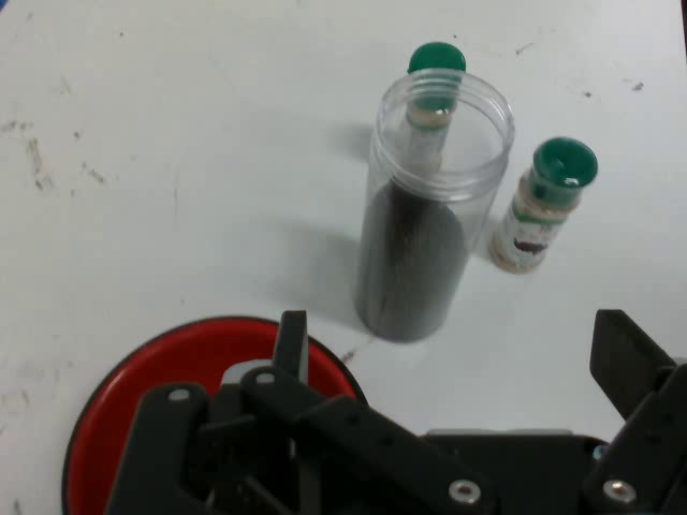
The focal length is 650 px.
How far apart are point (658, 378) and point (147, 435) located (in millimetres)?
110

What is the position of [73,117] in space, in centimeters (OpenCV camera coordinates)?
(-21.0, -10.8, 50.7)

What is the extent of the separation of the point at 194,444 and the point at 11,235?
0.39 meters

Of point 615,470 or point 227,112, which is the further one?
point 227,112

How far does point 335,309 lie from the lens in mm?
437

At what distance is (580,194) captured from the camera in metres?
0.38

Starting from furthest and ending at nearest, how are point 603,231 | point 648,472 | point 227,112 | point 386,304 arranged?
point 227,112 > point 603,231 > point 386,304 > point 648,472

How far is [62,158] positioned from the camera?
48.8 cm

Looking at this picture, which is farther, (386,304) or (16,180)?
(16,180)

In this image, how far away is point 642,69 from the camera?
0.56 m

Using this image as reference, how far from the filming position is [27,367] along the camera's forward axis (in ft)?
1.34

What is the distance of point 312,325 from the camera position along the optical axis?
0.43 m

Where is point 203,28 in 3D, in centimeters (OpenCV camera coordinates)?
(-12.1, -19.6, 56.0)

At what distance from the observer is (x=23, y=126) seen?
50.1cm

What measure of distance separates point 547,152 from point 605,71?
224mm

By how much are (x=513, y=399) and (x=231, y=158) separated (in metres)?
0.27

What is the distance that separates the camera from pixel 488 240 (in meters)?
0.47

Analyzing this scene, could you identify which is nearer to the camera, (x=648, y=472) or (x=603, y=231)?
(x=648, y=472)

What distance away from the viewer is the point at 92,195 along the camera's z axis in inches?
18.60

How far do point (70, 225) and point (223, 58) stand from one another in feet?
0.62

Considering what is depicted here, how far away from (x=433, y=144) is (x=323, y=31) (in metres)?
0.32

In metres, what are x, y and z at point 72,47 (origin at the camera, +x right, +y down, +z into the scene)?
(-0.226, -0.174, 0.544)

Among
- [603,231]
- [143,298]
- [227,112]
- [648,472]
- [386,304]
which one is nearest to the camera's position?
[648,472]
